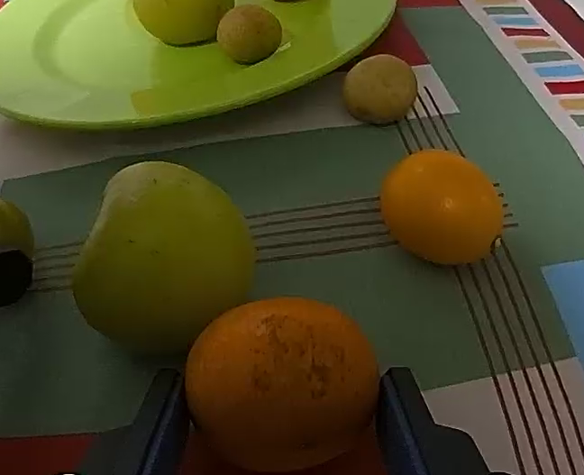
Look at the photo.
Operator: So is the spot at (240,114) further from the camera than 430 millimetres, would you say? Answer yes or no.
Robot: No.
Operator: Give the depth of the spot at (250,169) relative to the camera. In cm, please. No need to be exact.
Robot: 20 centimetres.
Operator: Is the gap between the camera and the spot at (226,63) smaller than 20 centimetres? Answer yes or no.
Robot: No.
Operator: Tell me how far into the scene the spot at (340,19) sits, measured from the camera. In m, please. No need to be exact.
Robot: 0.24 metres.
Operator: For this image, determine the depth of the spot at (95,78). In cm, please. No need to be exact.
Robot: 24 centimetres.
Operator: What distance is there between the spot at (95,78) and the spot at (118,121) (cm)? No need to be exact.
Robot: 6 centimetres.
